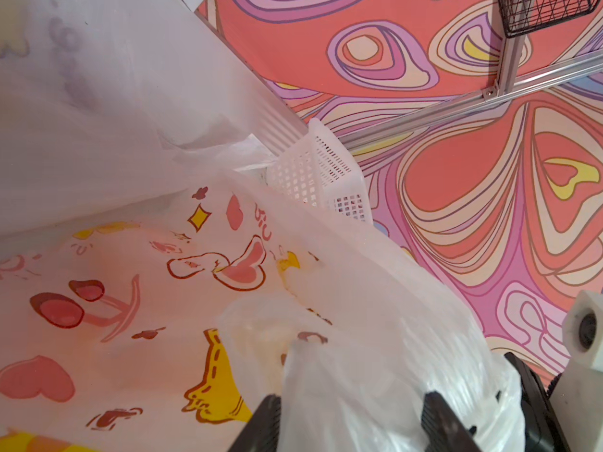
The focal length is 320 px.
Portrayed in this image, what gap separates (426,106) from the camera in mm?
765

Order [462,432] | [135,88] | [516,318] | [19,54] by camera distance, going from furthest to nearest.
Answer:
1. [516,318]
2. [135,88]
3. [19,54]
4. [462,432]

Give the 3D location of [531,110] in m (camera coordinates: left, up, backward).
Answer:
(-0.535, 0.251, -0.677)

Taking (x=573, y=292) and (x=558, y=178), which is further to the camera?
(x=558, y=178)

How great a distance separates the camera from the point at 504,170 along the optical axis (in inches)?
26.78

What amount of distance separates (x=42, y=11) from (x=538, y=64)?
2.718ft

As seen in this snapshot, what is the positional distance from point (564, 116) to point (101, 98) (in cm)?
83.8

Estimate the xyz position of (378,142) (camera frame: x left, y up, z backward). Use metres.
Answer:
(-0.211, 0.207, -0.837)

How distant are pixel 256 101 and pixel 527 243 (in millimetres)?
608

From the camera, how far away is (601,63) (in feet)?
2.021

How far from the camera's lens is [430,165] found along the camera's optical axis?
0.765 m

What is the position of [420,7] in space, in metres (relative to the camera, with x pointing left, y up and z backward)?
(-0.202, 0.341, -0.518)

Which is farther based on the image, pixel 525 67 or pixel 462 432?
pixel 525 67

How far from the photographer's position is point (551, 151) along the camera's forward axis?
0.640m

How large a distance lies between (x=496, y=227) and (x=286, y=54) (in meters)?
0.550

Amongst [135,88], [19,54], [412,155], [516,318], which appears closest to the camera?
[19,54]

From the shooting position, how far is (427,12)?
0.526 metres

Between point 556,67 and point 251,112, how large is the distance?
0.675m

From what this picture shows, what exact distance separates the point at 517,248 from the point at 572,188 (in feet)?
0.542

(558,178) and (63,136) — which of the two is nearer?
(63,136)

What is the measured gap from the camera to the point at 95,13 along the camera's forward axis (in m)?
0.321

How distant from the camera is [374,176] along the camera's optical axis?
2.730ft

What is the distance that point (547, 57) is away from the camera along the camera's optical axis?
628 mm
